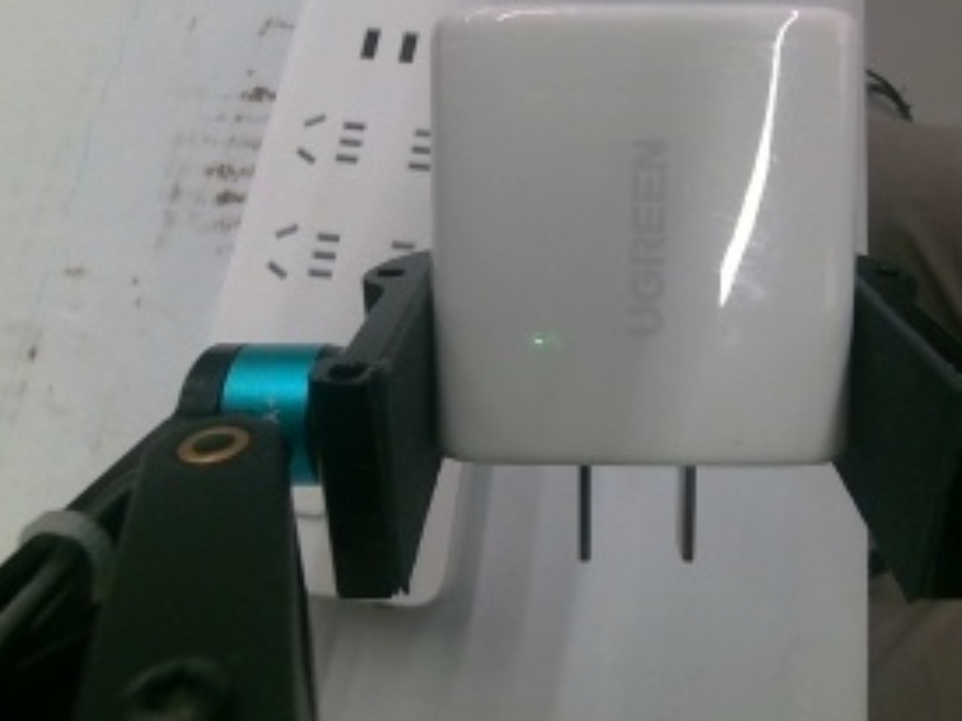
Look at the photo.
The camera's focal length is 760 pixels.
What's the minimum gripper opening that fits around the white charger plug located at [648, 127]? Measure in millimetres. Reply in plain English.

I'd say 50 mm.

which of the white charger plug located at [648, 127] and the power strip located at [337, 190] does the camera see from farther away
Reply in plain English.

That's the power strip.

